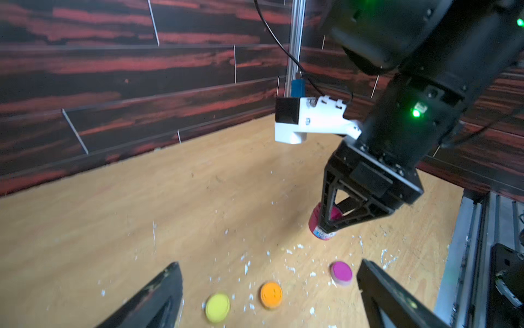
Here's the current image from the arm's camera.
<question>Approach-axis distance from fingertips to the orange lid at (271, 295), please. (in mm)</question>
<answer>97 mm</answer>
<question>Robot self-check: advance 180 mm in gripper direction; still short of the yellow lid at (217, 307)? Write 1 for yes and 0 for no.</question>
<answer>0</answer>
<question>how far sideways is the yellow lid at (217, 307) from the tool tip
(in mm)</question>
<answer>70 mm to the left</answer>
